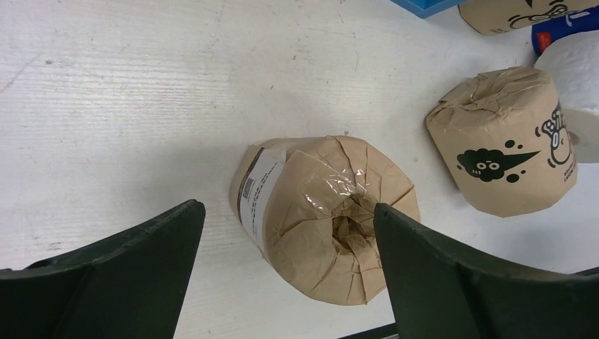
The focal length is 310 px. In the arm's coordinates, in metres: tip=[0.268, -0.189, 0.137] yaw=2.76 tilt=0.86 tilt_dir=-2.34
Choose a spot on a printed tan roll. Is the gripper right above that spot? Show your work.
Printed tan roll: pixel (311, 185)
Spot straight below the gripper: (273, 199)
Error right in the image ≈ 0.019 m
Error up in the image ≈ 0.009 m
Image right, in the arm's axes = (cos(yaw), sin(yaw)) = (cos(2.76), sin(2.76)) = (-0.928, 0.372)
Image up, in the arm's axes = (-sin(yaw), cos(yaw)) = (-0.372, -0.928)
Move = error right × image right + error up × image up = 0.019 × (-0.928, 0.372) + 0.009 × (-0.372, -0.928) = (-0.021, -0.001) m
New position = tip + move = (0.268, -0.189) + (-0.021, -0.001) = (0.247, -0.190) m
Distance to move = √((-0.021)² + (-0.001)²) = 0.021 m
Lined up (within 0.02 m)? 0.021 ≥ 0.02, so no
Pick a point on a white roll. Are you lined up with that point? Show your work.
White roll: pixel (568, 60)
Spot straight below the gripper: (273, 199)
Error right in the image ≈ 0.345 m
Error up in the image ≈ 0.119 m
Image right, in the arm's axes = (cos(yaw), sin(yaw)) = (cos(2.76), sin(2.76)) = (-0.928, 0.372)
Image up, in the arm's axes = (-sin(yaw), cos(yaw)) = (-0.372, -0.928)
Move = error right × image right + error up × image up = 0.345 × (-0.928, 0.372) + 0.119 × (-0.372, -0.928) = (-0.364, 0.018) m
New position = tip + move = (0.268, -0.189) + (-0.364, 0.018) = (-0.096, -0.171) m
Distance to move = √((-0.364)² + 0.018²) = 0.364 m
Lined up (within 0.02 m)? 0.364 ≥ 0.02, so no
